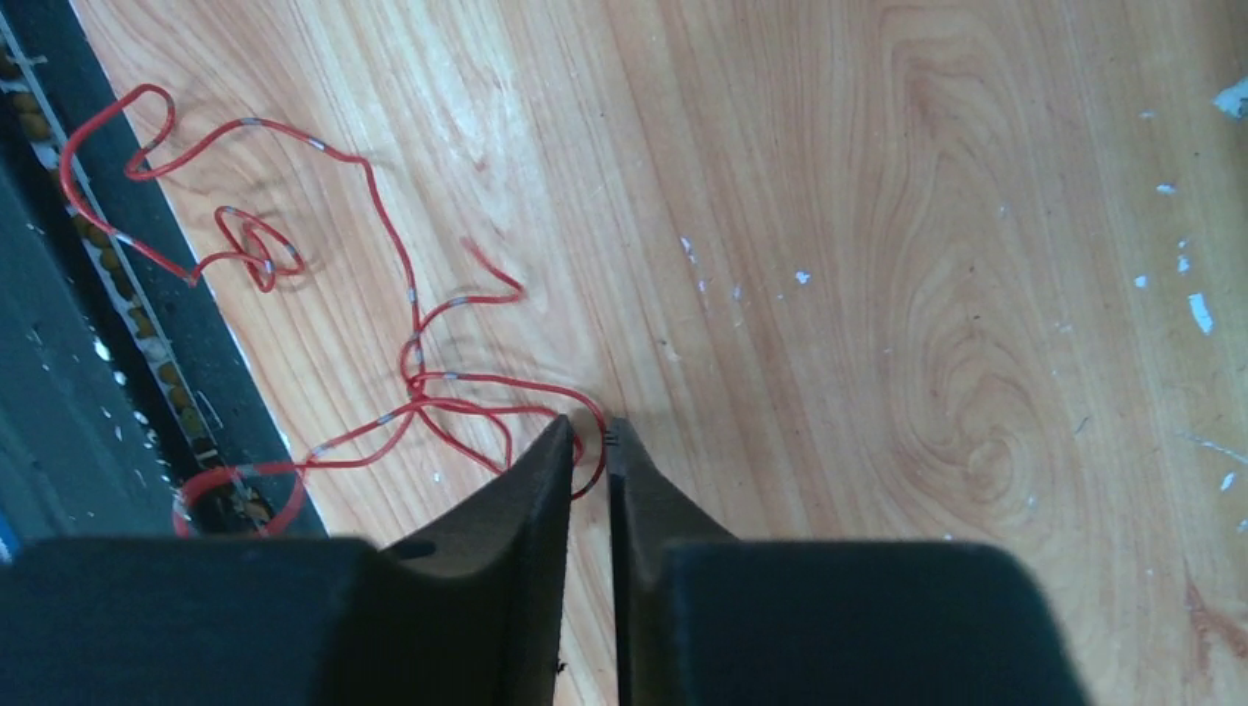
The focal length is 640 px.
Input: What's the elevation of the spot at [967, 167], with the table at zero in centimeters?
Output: roughly 0.0 centimetres
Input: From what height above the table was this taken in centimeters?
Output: roughly 14.1 centimetres
